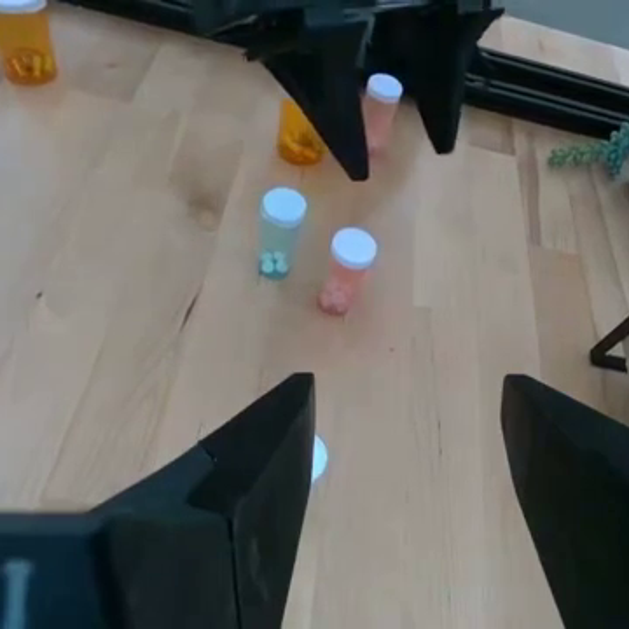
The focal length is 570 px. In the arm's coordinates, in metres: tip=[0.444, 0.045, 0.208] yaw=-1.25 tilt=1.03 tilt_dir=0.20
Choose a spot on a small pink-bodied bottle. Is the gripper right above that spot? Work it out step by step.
Small pink-bodied bottle: at (385, 88)
Spot straight below the gripper: (288, 611)
Offset right in the picture: about 0.039 m
Offset up in the picture: about 0.349 m
Picture right, in the arm's axes = (cos(yaw), sin(yaw)) = (cos(-1.25), sin(-1.25)) = (0.315, -0.949)
Picture up, in the arm's axes = (-sin(yaw), cos(yaw)) = (0.949, 0.315)
Move = offset right * picture right + offset up * picture up = 0.039 * (0.315, -0.949) + 0.349 * (0.949, 0.315) = (0.343, 0.073) m
Target = tip + move = (0.444, 0.045) + (0.343, 0.073) = (0.787, 0.118) m
Distance to move = sqrt(0.343^2 + 0.073^2) = 0.351 m
Lined up (within 0.02 m)? 0.351 >= 0.02, so no
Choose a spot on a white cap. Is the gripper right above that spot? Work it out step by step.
White cap: at (353, 243)
Spot straight below the gripper: (288, 611)
Offset right in the picture: about 0.017 m
Offset up in the picture: about 0.184 m
Picture right, in the arm's axes = (cos(yaw), sin(yaw)) = (cos(-1.25), sin(-1.25)) = (0.315, -0.949)
Picture up, in the arm's axes = (-sin(yaw), cos(yaw)) = (0.949, 0.315)
Move = offset right * picture right + offset up * picture up = 0.017 * (0.315, -0.949) + 0.184 * (0.949, 0.315) = (0.180, 0.042) m
Target = tip + move = (0.444, 0.045) + (0.180, 0.042) = (0.624, 0.087) m
Distance to move = sqrt(0.180^2 + 0.042^2) = 0.185 m
Lined up (within 0.02 m)? 0.185 >= 0.02, so no
